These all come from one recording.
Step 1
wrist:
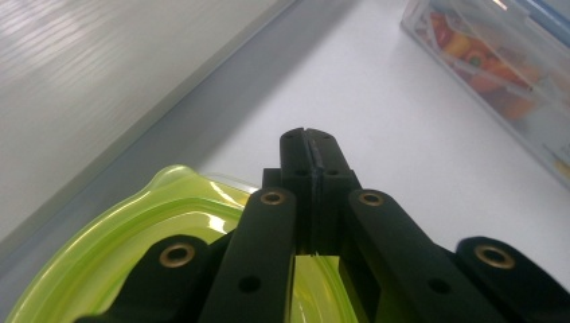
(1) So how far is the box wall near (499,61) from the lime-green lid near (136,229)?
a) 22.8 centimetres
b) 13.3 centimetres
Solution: a) 22.8 centimetres
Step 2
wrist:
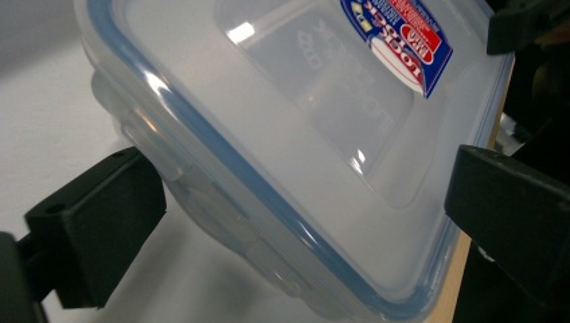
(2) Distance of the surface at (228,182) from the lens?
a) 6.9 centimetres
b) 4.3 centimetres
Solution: a) 6.9 centimetres
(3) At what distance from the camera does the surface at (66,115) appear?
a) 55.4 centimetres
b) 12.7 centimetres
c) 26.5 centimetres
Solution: b) 12.7 centimetres
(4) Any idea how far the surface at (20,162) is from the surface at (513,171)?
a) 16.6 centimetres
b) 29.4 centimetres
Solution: a) 16.6 centimetres
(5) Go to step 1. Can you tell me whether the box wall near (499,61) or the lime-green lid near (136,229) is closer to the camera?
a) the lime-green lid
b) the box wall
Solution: a) the lime-green lid
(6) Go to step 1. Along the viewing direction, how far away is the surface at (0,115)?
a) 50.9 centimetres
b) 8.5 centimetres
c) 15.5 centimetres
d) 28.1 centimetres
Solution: c) 15.5 centimetres
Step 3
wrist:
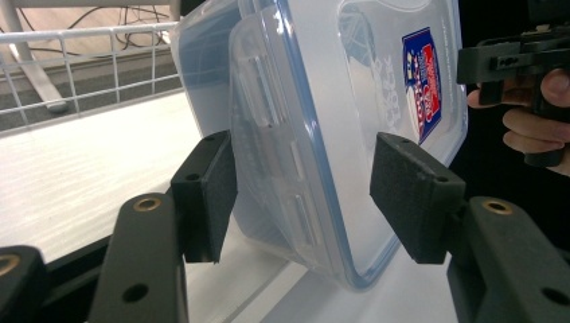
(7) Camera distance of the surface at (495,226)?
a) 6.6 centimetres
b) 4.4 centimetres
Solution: a) 6.6 centimetres
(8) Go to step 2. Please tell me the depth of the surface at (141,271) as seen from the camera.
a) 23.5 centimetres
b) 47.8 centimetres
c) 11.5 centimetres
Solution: c) 11.5 centimetres
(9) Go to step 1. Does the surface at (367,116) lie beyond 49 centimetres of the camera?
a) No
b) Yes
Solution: a) No
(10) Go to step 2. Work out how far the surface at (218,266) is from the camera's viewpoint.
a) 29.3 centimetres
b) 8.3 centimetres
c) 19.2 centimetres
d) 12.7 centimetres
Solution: d) 12.7 centimetres
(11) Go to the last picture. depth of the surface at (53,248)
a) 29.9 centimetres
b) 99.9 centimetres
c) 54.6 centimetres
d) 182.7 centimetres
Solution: a) 29.9 centimetres
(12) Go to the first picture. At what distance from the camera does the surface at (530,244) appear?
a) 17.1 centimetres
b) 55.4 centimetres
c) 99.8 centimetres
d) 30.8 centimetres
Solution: a) 17.1 centimetres
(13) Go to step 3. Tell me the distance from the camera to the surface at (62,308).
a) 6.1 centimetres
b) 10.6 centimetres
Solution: a) 6.1 centimetres
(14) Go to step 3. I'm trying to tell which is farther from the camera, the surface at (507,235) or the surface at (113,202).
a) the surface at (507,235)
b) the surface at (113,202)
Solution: b) the surface at (113,202)
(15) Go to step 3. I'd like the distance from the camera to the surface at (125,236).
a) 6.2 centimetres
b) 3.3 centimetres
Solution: a) 6.2 centimetres
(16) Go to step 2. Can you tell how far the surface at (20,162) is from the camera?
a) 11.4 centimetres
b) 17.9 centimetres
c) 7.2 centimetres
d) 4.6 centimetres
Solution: a) 11.4 centimetres
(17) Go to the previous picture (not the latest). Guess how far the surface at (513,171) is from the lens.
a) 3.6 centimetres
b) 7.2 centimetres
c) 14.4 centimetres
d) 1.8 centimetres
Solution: b) 7.2 centimetres
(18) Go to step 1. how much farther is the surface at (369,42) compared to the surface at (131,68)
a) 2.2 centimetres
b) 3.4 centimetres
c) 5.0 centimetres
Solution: c) 5.0 centimetres
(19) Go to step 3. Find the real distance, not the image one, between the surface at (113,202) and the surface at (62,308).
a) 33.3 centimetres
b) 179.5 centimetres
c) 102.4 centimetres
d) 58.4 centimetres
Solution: a) 33.3 centimetres
